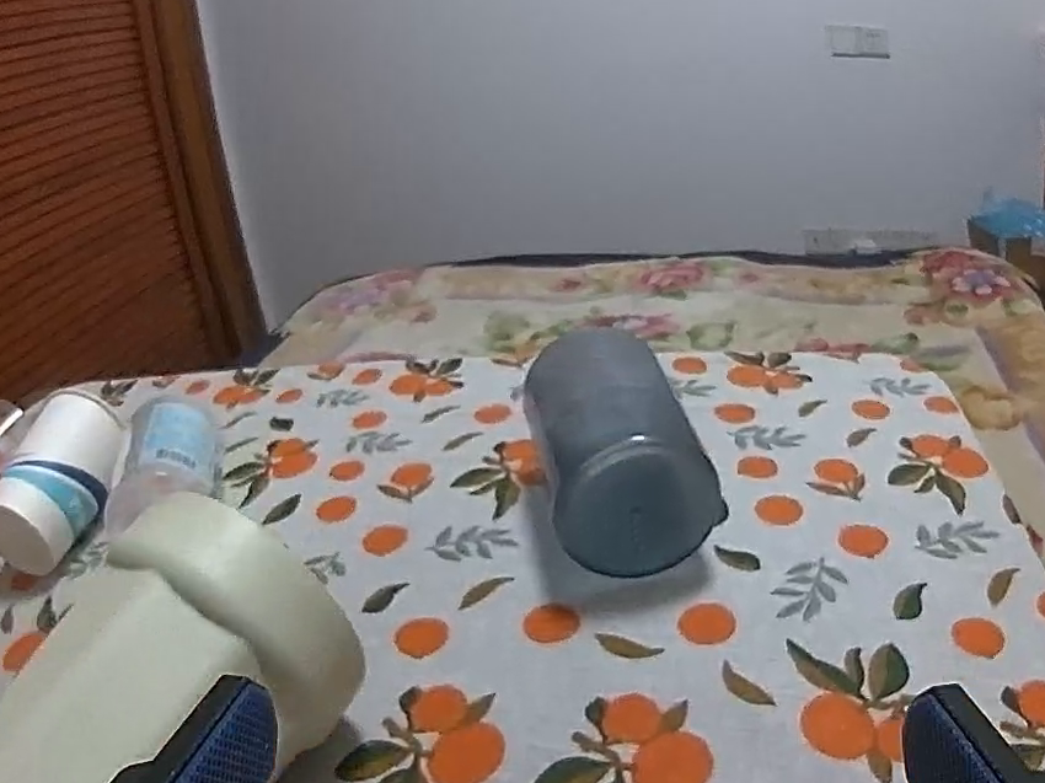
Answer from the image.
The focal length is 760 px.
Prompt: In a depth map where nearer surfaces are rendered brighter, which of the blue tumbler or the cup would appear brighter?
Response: The cup

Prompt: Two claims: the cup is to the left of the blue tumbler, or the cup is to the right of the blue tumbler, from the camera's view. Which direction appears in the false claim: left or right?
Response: Right

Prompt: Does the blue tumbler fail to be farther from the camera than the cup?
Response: No

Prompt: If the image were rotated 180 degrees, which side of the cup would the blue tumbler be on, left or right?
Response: Left

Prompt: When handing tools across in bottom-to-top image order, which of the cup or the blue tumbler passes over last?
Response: The blue tumbler

